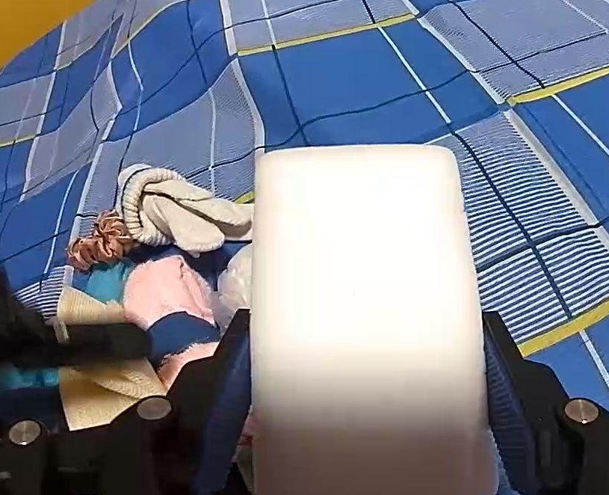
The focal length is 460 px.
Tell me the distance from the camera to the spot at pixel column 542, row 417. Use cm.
7.2 centimetres

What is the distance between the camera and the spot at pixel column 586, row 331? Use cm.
18.2 centimetres

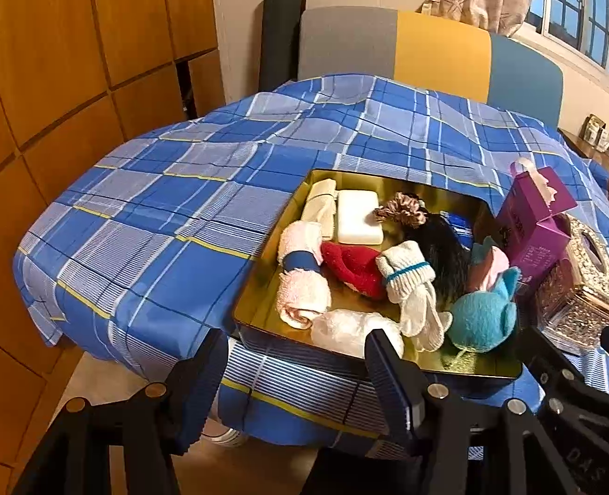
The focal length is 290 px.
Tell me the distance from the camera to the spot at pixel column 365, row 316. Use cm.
25.7 centimetres

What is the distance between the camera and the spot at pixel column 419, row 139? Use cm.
66.4 centimetres

